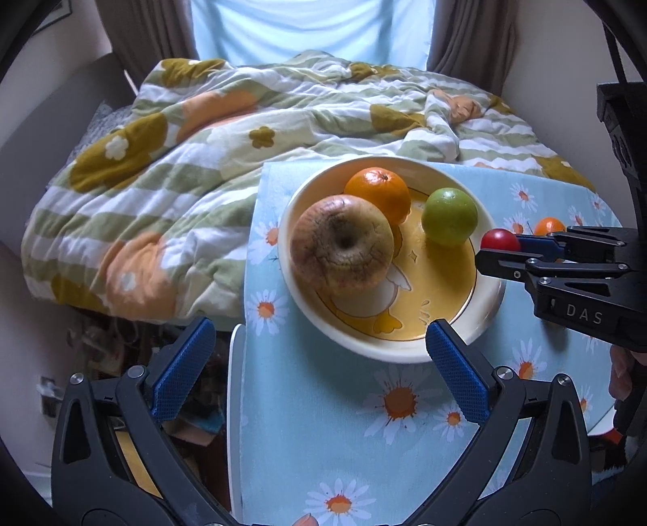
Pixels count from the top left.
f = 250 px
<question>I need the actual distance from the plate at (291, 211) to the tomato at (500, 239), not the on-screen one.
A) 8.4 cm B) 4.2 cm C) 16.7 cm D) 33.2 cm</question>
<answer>C</answer>
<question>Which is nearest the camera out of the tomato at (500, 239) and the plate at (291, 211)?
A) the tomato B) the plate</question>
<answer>A</answer>
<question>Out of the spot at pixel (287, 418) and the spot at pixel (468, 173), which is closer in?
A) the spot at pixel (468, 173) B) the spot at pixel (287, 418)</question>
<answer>B</answer>
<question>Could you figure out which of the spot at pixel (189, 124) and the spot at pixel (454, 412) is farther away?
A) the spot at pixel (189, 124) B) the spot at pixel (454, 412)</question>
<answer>A</answer>
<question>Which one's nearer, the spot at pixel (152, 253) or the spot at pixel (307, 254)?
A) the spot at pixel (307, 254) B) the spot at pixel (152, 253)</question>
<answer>A</answer>
